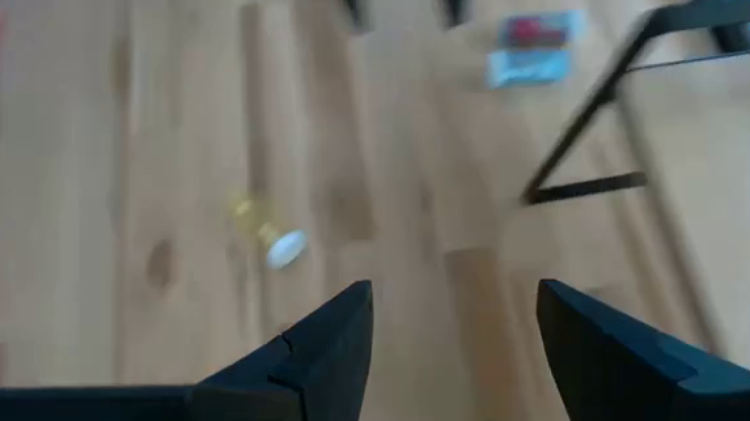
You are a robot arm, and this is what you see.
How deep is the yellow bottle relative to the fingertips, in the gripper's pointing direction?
17.4 cm
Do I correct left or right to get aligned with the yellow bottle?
left
